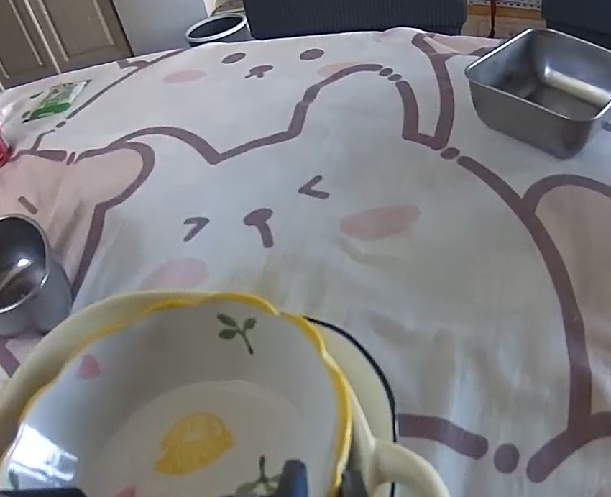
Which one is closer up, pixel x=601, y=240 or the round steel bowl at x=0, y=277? pixel x=601, y=240
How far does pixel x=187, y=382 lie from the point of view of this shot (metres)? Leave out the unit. 0.20
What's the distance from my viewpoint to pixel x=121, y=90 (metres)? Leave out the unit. 0.55
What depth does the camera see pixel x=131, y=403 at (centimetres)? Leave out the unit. 20
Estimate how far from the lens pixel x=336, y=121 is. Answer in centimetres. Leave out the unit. 43
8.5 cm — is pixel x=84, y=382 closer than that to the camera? No
